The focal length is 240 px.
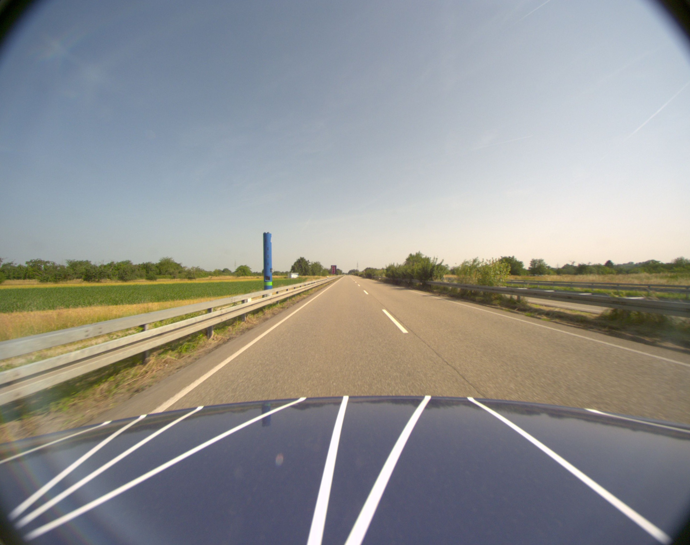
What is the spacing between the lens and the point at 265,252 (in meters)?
13.5

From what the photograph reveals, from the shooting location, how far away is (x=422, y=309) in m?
10.4

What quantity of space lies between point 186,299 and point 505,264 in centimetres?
3198

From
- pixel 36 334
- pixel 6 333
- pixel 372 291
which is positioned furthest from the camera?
pixel 372 291

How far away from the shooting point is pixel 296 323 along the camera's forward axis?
27.4 feet

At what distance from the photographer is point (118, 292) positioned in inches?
1466

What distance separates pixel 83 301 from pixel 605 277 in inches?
2586

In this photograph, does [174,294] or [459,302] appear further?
[174,294]

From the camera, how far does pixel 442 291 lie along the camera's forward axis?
59.1 ft

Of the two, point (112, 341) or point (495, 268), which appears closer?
point (112, 341)

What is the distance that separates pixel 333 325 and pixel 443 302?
7.02m

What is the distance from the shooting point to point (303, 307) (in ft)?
41.1

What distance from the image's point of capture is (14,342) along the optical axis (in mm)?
8817

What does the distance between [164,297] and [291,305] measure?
2330 cm

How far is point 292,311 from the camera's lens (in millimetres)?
11155

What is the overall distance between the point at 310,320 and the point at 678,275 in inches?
2017

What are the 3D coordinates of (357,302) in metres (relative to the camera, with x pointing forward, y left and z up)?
(13.40, -0.62, -1.52)

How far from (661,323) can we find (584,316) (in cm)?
309

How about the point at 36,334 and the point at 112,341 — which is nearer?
the point at 112,341

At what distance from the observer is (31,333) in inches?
369

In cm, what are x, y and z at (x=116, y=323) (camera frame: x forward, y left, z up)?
(1264, 1201, -252)

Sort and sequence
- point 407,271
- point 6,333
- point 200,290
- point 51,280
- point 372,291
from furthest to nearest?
1. point 51,280
2. point 200,290
3. point 407,271
4. point 372,291
5. point 6,333

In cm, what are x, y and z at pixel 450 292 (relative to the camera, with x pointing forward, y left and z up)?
(1689, -723, -123)
